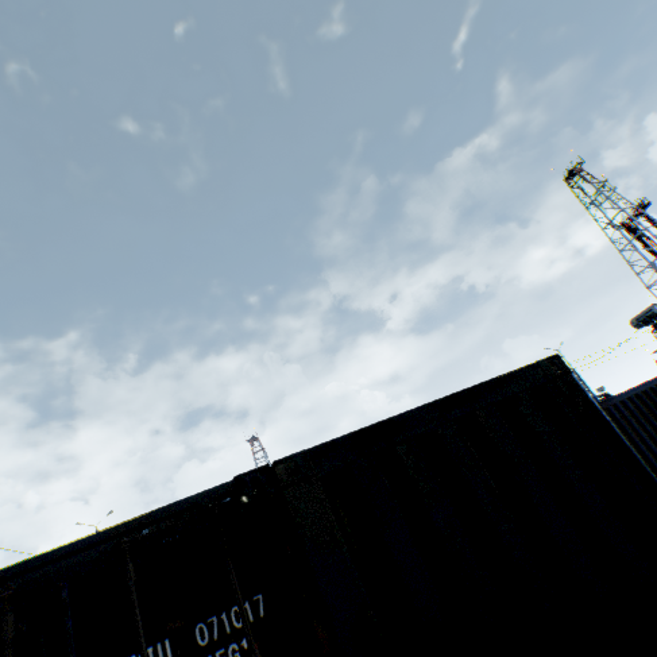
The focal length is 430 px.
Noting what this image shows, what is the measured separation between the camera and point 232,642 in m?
2.37

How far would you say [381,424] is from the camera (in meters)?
3.17

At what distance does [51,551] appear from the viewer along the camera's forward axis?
2.45m

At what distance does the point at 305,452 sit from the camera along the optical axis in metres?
2.94

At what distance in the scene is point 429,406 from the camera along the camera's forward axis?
10.9 feet

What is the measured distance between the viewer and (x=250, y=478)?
9.16ft

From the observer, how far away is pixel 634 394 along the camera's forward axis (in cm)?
1233

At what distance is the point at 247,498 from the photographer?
2722 millimetres
